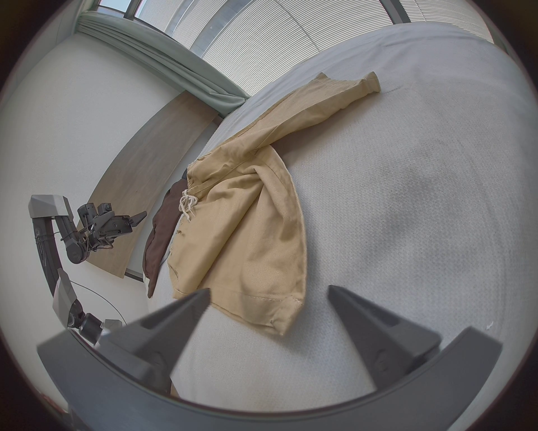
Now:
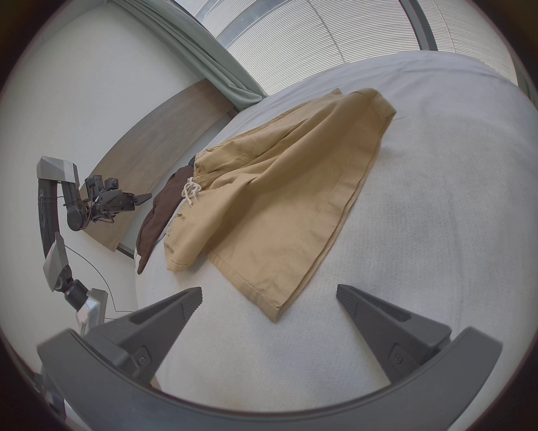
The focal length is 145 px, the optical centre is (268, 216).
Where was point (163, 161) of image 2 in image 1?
[157, 179]
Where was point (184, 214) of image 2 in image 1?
[183, 230]
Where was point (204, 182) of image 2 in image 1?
[199, 193]
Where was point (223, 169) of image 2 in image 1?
[215, 177]
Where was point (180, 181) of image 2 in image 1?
[176, 197]
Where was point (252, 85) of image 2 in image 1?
[233, 88]
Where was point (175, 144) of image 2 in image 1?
[166, 160]
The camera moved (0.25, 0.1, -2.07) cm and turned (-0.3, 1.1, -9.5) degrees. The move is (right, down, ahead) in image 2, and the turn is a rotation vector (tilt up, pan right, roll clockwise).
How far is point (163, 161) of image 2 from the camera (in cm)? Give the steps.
In image 1: (157, 179)
Lens distortion: too large to triangulate
Depth: about 80.1 cm
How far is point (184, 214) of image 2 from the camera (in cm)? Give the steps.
In image 1: (183, 230)
Lens distortion: too large to triangulate
Depth: about 30.4 cm
